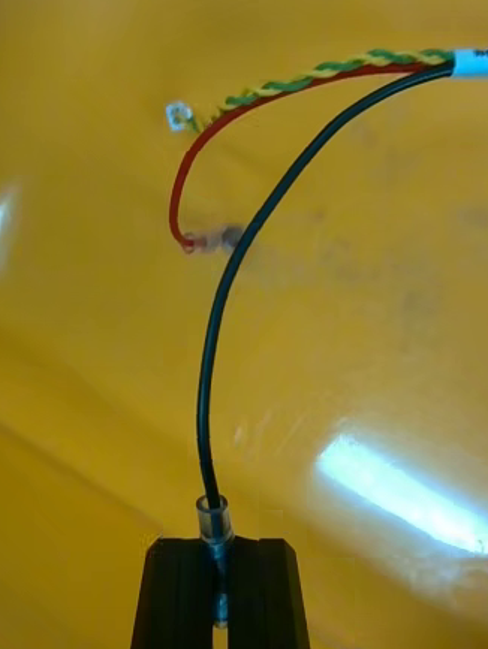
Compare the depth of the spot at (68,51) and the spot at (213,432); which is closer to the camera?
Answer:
spot at (68,51)
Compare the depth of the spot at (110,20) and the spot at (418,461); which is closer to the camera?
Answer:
spot at (110,20)
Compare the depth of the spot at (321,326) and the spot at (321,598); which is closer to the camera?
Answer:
spot at (321,326)
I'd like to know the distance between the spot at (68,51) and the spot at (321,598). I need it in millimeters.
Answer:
202
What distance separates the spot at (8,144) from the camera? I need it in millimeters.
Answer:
158
